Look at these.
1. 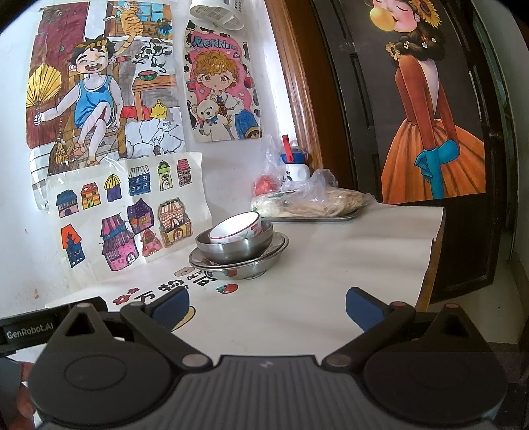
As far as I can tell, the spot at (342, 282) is 29.4 centimeters from the camera.
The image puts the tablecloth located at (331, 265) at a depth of 34.9 centimeters.
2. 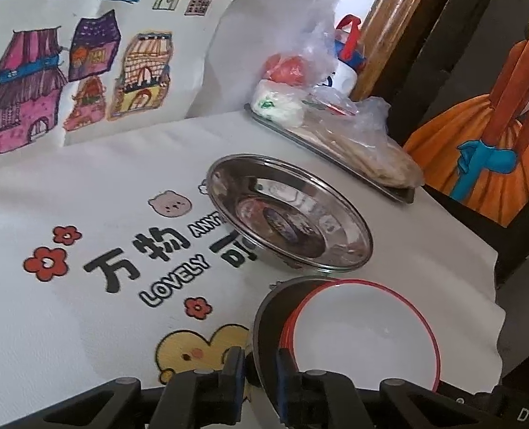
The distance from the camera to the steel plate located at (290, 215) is 35.9 centimeters.
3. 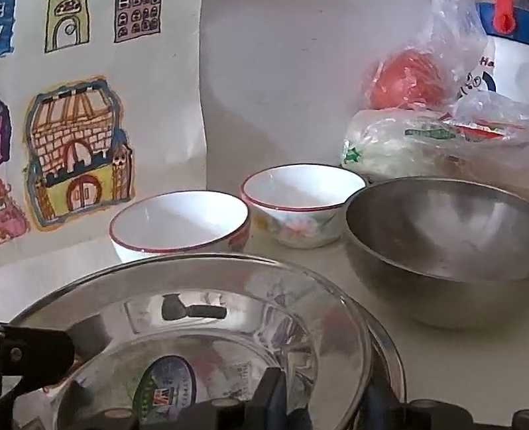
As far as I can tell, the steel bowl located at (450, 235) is 27.5 centimeters from the camera.
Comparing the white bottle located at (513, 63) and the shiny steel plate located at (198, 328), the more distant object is the white bottle.
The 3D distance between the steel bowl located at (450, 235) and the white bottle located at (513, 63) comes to 22.0 centimeters.
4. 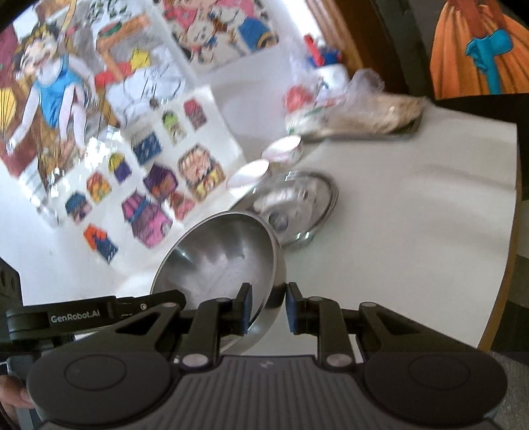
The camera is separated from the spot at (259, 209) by 37.3 centimeters.
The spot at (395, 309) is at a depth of 18.7 centimeters.
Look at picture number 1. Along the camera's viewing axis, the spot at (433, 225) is 39.8 centimeters out.
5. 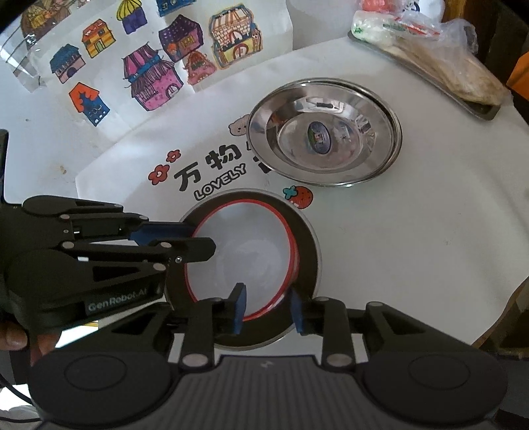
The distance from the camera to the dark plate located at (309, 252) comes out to 15.0 centimeters.
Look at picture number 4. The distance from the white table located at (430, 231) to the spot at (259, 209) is 24.2 centimeters.
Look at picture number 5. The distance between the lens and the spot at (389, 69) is 30.2 centimeters.
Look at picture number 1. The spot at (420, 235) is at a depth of 37.3 centimeters.
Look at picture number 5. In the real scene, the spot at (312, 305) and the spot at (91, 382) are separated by 8.7 centimeters, point to point.
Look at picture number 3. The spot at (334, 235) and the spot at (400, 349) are 11.0 centimeters apart.
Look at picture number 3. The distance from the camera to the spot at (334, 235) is 32.5 centimeters.
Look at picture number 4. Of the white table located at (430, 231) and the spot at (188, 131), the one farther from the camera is the spot at (188, 131).
